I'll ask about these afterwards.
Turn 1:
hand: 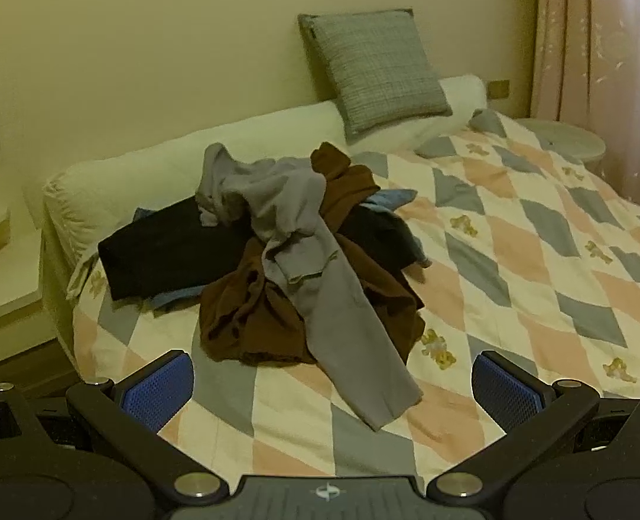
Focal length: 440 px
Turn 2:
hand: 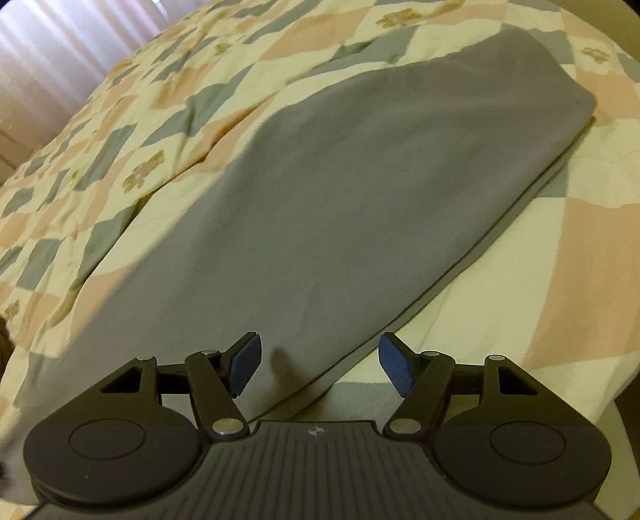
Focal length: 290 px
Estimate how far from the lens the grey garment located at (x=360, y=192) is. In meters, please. 0.21
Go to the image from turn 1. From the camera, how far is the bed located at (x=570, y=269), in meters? 0.86
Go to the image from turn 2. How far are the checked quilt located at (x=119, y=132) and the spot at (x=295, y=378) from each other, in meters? 0.59
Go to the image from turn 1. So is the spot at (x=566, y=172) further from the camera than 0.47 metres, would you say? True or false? True
